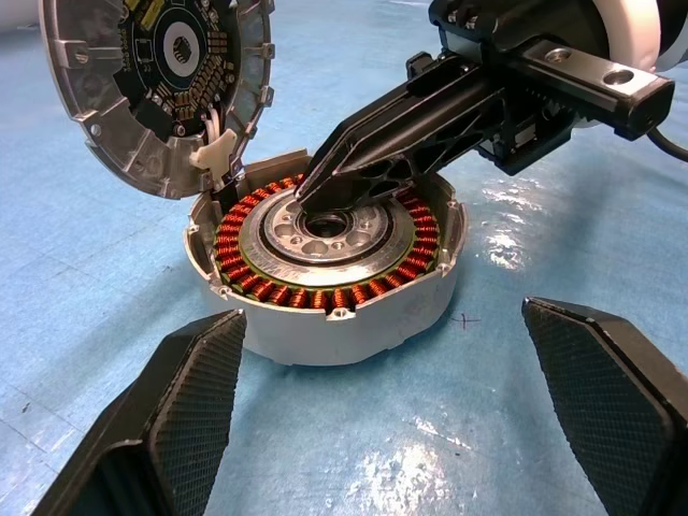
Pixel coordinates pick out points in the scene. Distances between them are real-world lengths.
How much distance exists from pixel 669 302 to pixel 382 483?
0.12 m

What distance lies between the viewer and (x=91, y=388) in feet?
0.40

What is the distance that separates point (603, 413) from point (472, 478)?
0.04 m

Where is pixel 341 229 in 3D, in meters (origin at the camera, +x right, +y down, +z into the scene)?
(-0.001, -0.011, 0.141)

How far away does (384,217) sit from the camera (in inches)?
5.50

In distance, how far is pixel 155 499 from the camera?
6.1 cm

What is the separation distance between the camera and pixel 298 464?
4.23 inches

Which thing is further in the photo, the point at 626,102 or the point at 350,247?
the point at 350,247

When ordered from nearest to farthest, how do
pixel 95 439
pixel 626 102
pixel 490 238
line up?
pixel 95 439, pixel 626 102, pixel 490 238

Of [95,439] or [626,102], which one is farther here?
[626,102]

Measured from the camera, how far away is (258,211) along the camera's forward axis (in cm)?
14.6

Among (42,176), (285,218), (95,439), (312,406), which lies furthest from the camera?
(42,176)

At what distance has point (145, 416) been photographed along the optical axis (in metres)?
0.06

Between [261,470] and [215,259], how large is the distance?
0.06m

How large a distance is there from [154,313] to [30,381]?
1.54 inches

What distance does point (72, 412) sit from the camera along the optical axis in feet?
0.38

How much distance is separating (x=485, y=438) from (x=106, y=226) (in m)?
0.17

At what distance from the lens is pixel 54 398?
0.394 feet

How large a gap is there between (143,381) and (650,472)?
7.9 centimetres

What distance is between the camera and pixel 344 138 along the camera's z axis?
0.14 metres

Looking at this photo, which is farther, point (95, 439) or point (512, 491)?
point (512, 491)

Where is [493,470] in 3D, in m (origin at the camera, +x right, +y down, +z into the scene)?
(0.038, 0.053, 0.107)

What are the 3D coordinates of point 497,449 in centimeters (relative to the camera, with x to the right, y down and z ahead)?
(4.0, 4.9, 11.1)
